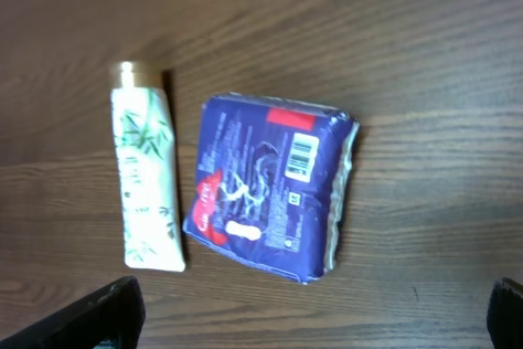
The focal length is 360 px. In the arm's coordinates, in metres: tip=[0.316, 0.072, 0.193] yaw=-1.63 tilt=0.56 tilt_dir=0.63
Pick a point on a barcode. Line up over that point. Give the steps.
Barcode: at (306, 143)
Going straight down, the gripper lands at: (411, 208)
Offset right in the picture ≈ -0.068 m
Offset up in the picture ≈ 0.050 m
Picture right, in the arm's axes = (cos(yaw), sin(yaw)) = (cos(-1.63), sin(-1.63)) = (-0.059, -0.998)
Picture up, in the arm's axes = (-sin(yaw), cos(yaw)) = (0.998, -0.059)
Move = offset right × picture right + offset up × picture up = -0.068 × (-0.059, -0.998) + 0.050 × (0.998, -0.059) = (0.054, 0.065) m
New position = tip + move = (0.316, 0.072) + (0.054, 0.065) = (0.370, 0.137) m
Distance to move = √(0.054² + 0.065²) = 0.085 m
Already lined up (within 0.02 m)? 0.085 ≥ 0.02, so no
